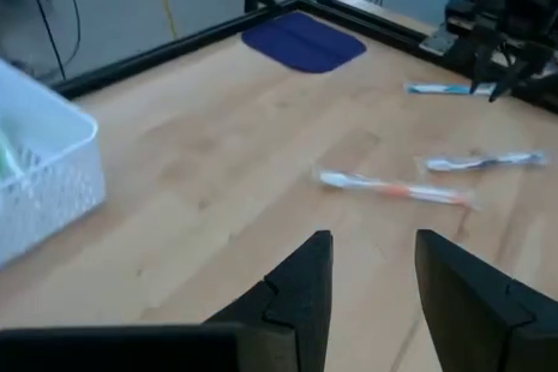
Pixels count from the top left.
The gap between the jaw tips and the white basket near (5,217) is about 0.329m.
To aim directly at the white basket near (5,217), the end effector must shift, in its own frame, down.
